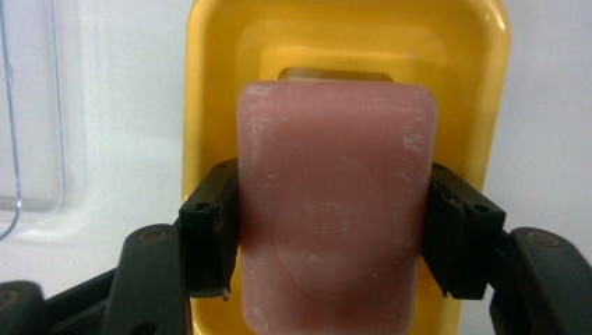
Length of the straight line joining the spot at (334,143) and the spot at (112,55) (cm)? approx. 11.7 centimeters
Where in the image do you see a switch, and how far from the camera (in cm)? switch not found
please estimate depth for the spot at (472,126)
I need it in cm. approx. 9.1 centimeters
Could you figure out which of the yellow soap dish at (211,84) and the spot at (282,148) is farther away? the yellow soap dish at (211,84)
